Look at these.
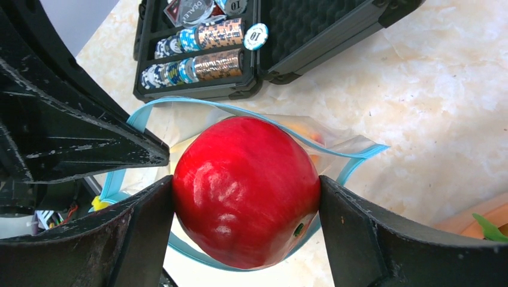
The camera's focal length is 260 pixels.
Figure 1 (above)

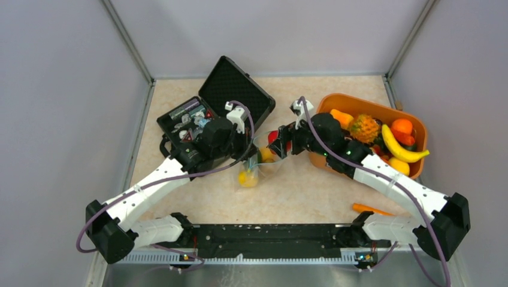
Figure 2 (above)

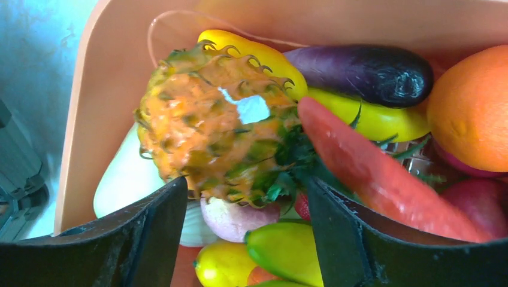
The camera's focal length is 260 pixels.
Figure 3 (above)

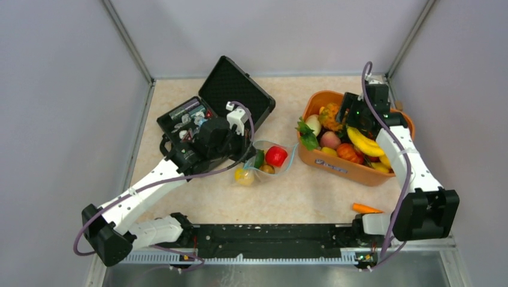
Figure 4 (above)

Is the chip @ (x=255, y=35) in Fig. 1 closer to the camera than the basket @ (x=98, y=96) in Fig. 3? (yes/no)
no
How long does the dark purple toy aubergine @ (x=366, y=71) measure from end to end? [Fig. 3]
approximately 12.3 cm
